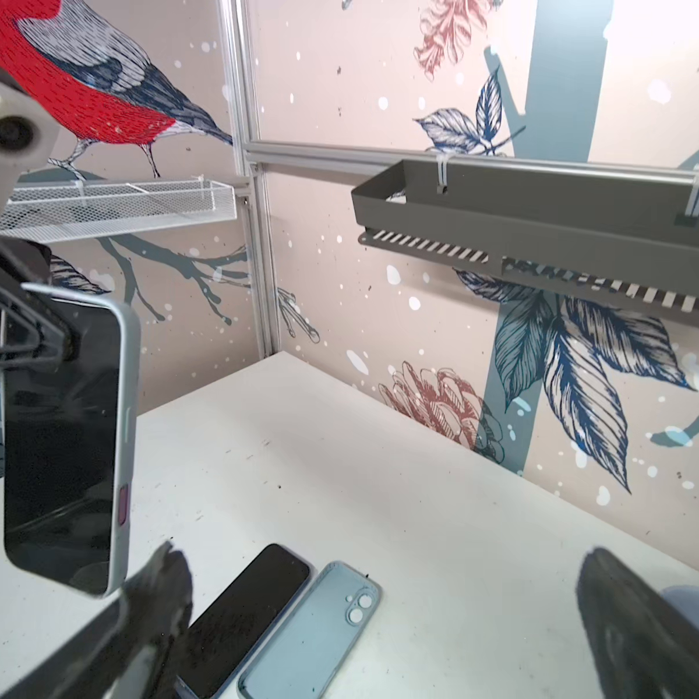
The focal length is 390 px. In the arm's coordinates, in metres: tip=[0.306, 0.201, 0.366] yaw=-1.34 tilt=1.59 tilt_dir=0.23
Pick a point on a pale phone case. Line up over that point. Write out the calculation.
Pale phone case: pixel (128, 318)
Spot straight below the gripper: below the image
Gap right in the image ≈ -0.122 m
Gap up in the image ≈ 0.112 m
Image right, in the arm's axes = (cos(yaw), sin(yaw)) = (cos(-1.34), sin(-1.34)) = (0.229, -0.973)
Image up, in the arm's axes = (-sin(yaw), cos(yaw)) = (0.973, 0.229)
Move = gap right × image right + gap up × image up = -0.122 × (0.229, -0.973) + 0.112 × (0.973, 0.229) = (0.081, 0.144) m
Target = tip + move = (0.306, 0.201) + (0.081, 0.144) = (0.387, 0.345) m
Length of the move = √(0.081² + 0.144²) = 0.165 m
Lined up already (within 0.02 m)? 0.165 ≥ 0.02, so no
